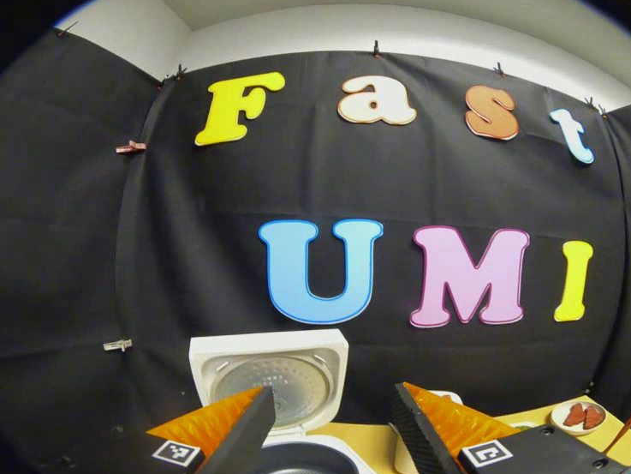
Operator: What's the difference between how far the spot at pixel (235, 325) is and how far the spot at pixel (329, 385) is from the camera? I need it in centimetres. Number only.
Robot: 34.4
Operator: Taking the spot at pixel (312, 341) as the reference, how far behind it is the spot at pixel (143, 414) in depth? I need it in centimetres. Number only.
Robot: 27.9
Operator: How far from the camera would you say the spot at pixel (278, 117) is? I need it in centimetres. Number only.
Robot: 79.5
